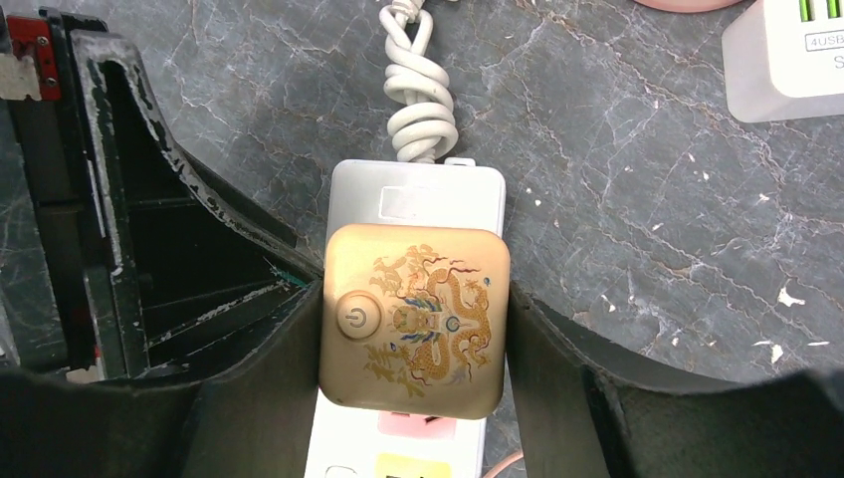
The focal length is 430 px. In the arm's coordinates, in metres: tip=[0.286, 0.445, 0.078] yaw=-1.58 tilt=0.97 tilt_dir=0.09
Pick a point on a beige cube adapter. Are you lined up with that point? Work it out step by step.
Beige cube adapter: pixel (417, 279)
Where the gripper would land if lowered vertically: (415, 288)
Error right in the image ≈ 0.005 m
Error up in the image ≈ 0.003 m
Image right, in the arm's axes = (cos(yaw), sin(yaw)) = (cos(-1.58), sin(-1.58)) = (-0.009, -1.000)
Image up, in the arm's axes = (-sin(yaw), cos(yaw)) = (1.000, -0.009)
Move = error right × image right + error up × image up = 0.005 × (-0.009, -1.000) + 0.003 × (1.000, -0.009) = (0.003, -0.005) m
Target = tip + move = (0.286, 0.445) + (0.003, -0.005) = (0.289, 0.440) m
Distance to move = √(0.003² + (-0.005)²) = 0.006 m
Lined up (within 0.02 m)? 0.006 < 0.02, so yes
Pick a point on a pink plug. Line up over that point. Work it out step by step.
Pink plug: pixel (405, 425)
Where the gripper would land if lowered vertically: (415, 288)
Error right in the image ≈ -0.009 m
Error up in the image ≈ -0.060 m
Image right, in the arm's axes = (cos(yaw), sin(yaw)) = (cos(-1.58), sin(-1.58)) = (-0.009, -1.000)
Image up, in the arm's axes = (-sin(yaw), cos(yaw)) = (1.000, -0.009)
Move = error right × image right + error up × image up = -0.009 × (-0.009, -1.000) + (-0.060) × (1.000, -0.009) = (-0.060, 0.010) m
Target = tip + move = (0.286, 0.445) + (-0.060, 0.010) = (0.226, 0.455) m
Distance to move = √((-0.060)² + 0.010²) = 0.061 m
Lined up before moving (within 0.02 m)? 0.061 ≥ 0.02, so no
